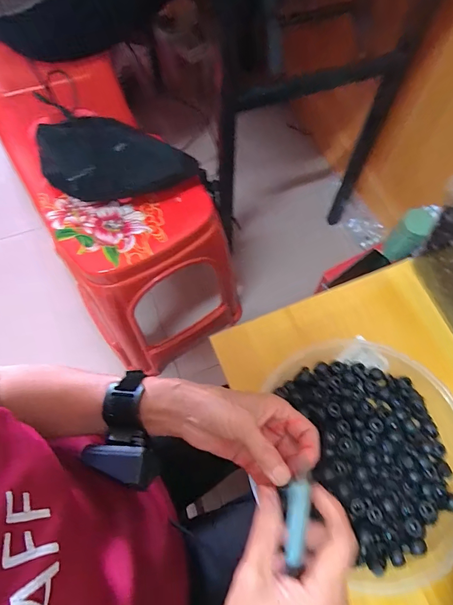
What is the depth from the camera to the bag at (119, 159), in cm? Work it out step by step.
Opposite edges: (40, 161), (198, 162)
Actual span parallel to the image plane ≈ 27.4 cm
Span in the image = sqrt((198 - 40)^2 + (162 - 161)^2) = 158 px
Focal length ≈ 370 px
Distance from the camera = focal length * actual span / span in the image = 370 * 27.4 / 158 = 64.2 cm
